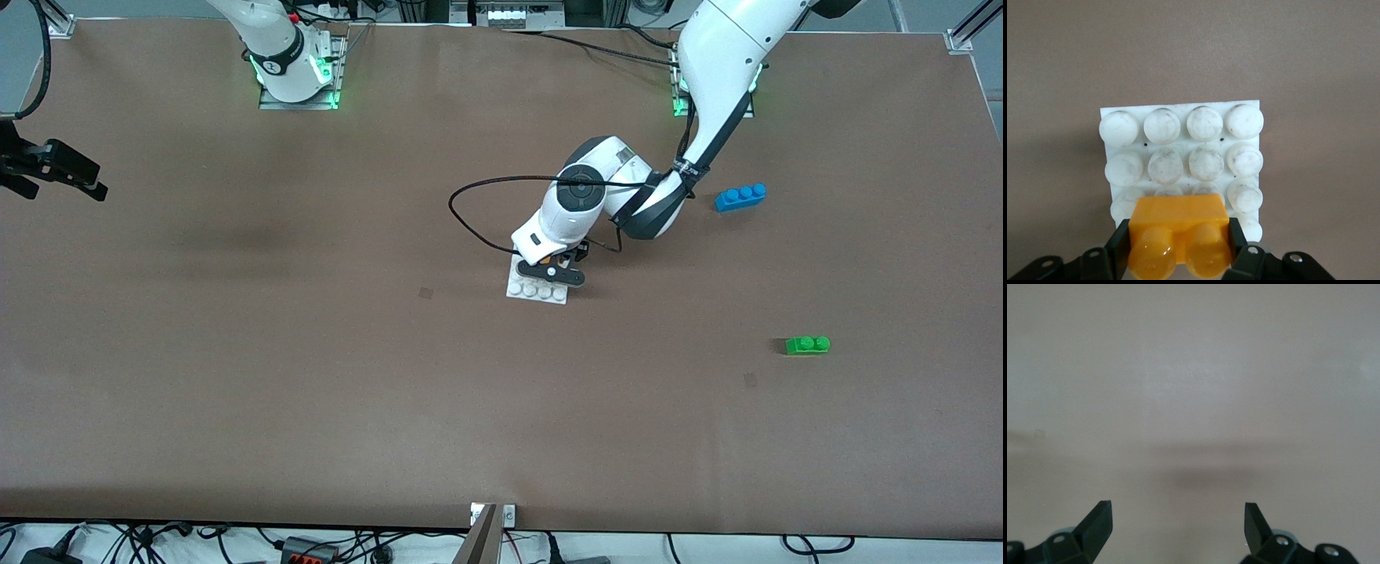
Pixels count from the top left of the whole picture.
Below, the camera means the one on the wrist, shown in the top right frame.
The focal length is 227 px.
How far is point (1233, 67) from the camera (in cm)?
18.2
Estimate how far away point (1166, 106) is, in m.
0.18
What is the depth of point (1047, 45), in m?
0.17
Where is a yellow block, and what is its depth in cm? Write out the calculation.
Pixel: (1180, 234)
Endpoints: (1130, 239), (1229, 235)
Size in pixels = √((1229 - 1130)² + (239 - 235)²) = 99 px
Actual size ≈ 5.9 cm
Distance = focal length × actual size / size in pixels = 227 × 5.9 / 99 = 13.5 cm
